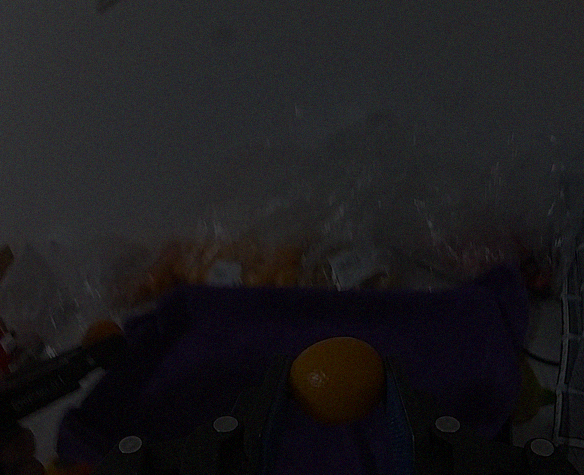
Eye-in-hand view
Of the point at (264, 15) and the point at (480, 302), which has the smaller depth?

the point at (480, 302)

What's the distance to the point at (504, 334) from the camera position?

18.1 cm

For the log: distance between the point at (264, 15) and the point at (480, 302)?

41.3 cm

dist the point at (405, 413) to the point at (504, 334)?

16.0 cm

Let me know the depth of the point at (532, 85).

29.0 cm

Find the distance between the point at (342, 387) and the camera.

9.5 cm

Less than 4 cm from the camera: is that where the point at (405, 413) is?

no

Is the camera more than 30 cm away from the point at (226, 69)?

yes

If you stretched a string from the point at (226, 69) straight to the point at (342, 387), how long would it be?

42.1 cm

